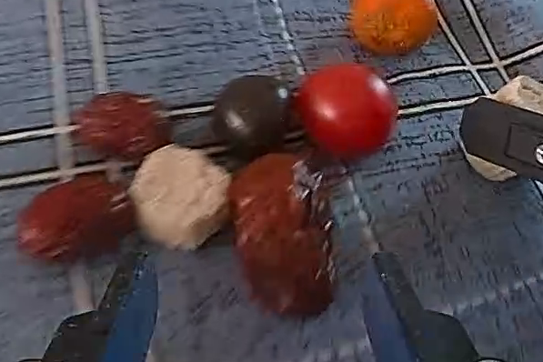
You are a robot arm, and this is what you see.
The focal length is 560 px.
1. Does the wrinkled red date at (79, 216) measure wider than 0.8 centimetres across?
yep
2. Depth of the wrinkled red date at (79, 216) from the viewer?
Somewhere near 14.0 centimetres.
